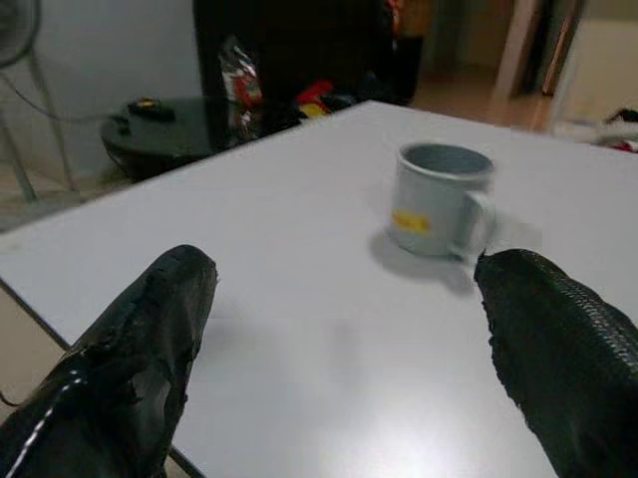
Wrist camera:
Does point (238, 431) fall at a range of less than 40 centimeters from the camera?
yes
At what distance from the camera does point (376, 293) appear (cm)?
About 29.4 centimeters.
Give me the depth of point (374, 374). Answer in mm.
234 millimeters, roughly.
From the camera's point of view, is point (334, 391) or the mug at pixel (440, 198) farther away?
The mug at pixel (440, 198) sits farther back.
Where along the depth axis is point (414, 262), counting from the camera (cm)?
Roughly 32.5 centimeters.
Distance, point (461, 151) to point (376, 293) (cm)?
My estimate is 14.5 centimeters.
